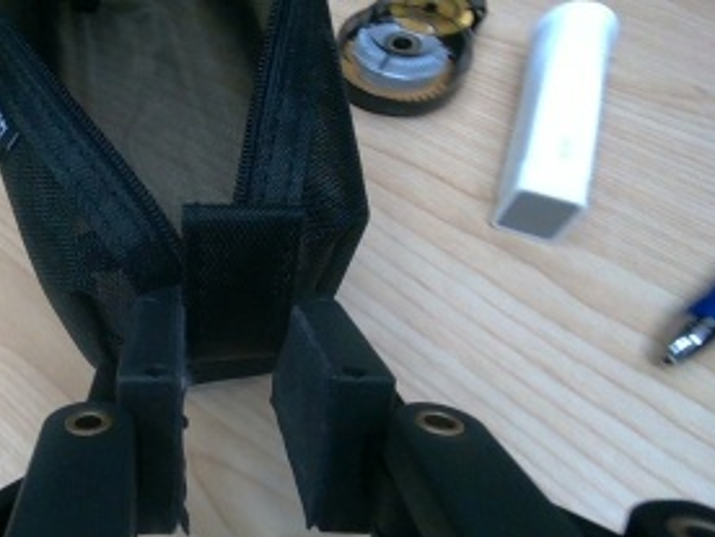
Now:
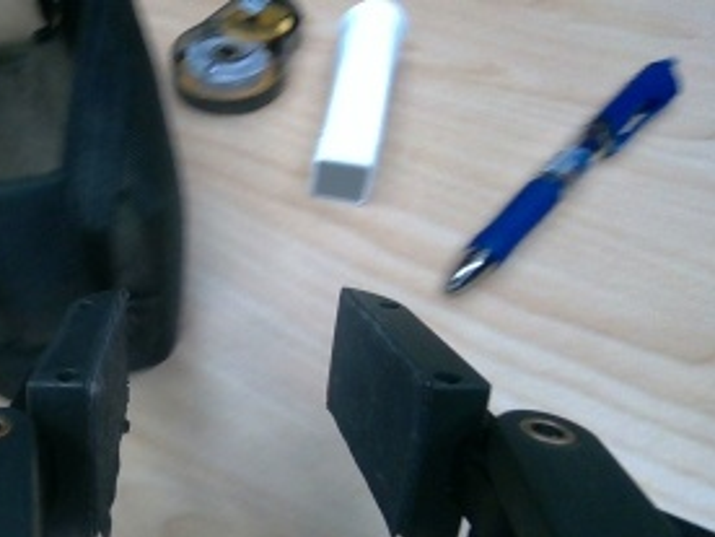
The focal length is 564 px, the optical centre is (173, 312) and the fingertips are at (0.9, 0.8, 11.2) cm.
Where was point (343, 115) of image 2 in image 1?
[547, 139]
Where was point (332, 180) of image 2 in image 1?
[528, 212]
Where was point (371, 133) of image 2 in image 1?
[583, 165]
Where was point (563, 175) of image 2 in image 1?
out of view
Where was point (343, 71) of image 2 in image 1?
[546, 84]
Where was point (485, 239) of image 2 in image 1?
[708, 307]
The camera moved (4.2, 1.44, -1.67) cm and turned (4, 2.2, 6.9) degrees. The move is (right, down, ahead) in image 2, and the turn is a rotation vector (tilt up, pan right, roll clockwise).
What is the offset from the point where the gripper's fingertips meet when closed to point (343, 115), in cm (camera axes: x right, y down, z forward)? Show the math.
In image 1: (547, 139)
Lens distortion: small
With the camera's turn undone = (547, 139) rotated by (-4, -2.2, -6.9) degrees = (489, 144)
Shift in x = 489 - 343 = 146 px
Pixels from centre = 489 - 173 = 316 px
Depth = (focal length · move right - pixels from centre · move ahead) / shift = (564 · 4.2 - 316 · (-1.67)) / 146 = (2368.8 - (-527.72)) / 146 = 2896.52 / 146 = 19.8 cm
Right of the camera = (x - centre x) · depth / focal length = (343 - 173) · 19.8 / 564 = 6.0 cm
Down from the camera = (y - centre y) · depth / focal length = (115 - 312) · 19.8 / 564 = -6.9 cm
Offset = (right, down, depth) - fingertips = (6.0, -6.9, 19.8) - (0.9, 0.8, 11.2) = (5.1, -7.7, 8.6) cm
Between the fingers? no
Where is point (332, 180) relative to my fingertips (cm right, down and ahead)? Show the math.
In image 1: (528, 212)
Lens distortion: small
With the camera's turn undone = (528, 212) rotated by (-4, -2.2, -6.9) degrees = (483, 215)
Shift in x = 483 - 332 = 151 px
Pixels from centre = 483 - 173 = 310 px
Depth = (focal length · move right - pixels from centre · move ahead) / shift = (564 · 4.2 - 310 · (-1.67)) / 151 = (2368.8 - (-517.7)) / 151 = 2886.5 / 151 = 19.1 cm
Right of the camera = (x - centre x) · depth / focal length = (332 - 173) · 19.1 / 564 = 5.4 cm
Down from the camera = (y - centre y) · depth / focal length = (180 - 312) · 19.1 / 564 = -4.5 cm
Offset = (right, down, depth) - fingertips = (5.4, -4.5, 19.1) - (0.9, 0.8, 11.2) = (4.5, -5.3, 7.9) cm
Between the fingers? no
